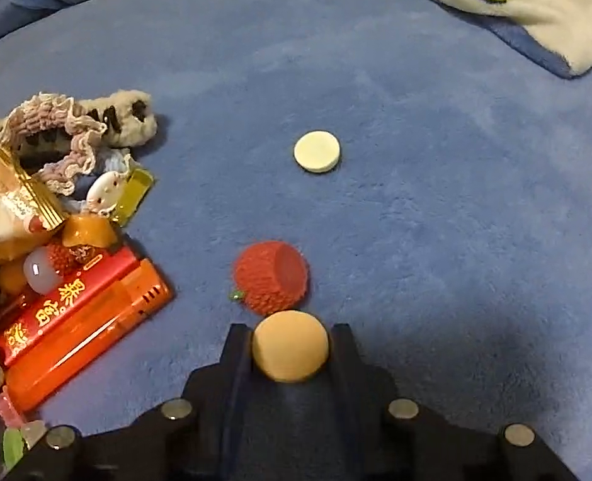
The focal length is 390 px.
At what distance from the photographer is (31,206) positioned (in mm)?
131

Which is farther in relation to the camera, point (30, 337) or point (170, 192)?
point (170, 192)

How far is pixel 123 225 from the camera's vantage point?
0.530 feet

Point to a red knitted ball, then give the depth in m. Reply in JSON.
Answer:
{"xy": [271, 279], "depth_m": 0.122}

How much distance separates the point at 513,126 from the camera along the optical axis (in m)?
0.164

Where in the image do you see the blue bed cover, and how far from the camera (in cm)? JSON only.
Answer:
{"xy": [514, 208], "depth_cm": 13.8}

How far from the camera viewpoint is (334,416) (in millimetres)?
108

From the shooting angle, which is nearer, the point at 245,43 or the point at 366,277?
the point at 366,277

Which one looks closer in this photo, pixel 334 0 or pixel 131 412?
pixel 131 412

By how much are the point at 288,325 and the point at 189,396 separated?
0.140ft

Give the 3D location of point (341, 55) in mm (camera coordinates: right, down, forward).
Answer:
(29, -114, 218)

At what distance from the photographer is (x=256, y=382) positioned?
11.7 cm

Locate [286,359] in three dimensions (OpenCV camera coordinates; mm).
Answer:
(-3, 36, 113)

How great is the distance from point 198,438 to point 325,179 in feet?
0.379

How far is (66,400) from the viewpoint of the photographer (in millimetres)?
117

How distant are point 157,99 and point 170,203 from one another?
9.4 cm

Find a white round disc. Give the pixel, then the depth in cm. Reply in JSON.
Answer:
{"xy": [317, 153], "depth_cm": 15.8}

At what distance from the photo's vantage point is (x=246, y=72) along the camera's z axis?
0.724ft

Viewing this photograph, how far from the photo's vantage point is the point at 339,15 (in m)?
0.255

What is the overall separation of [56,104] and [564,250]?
237 millimetres
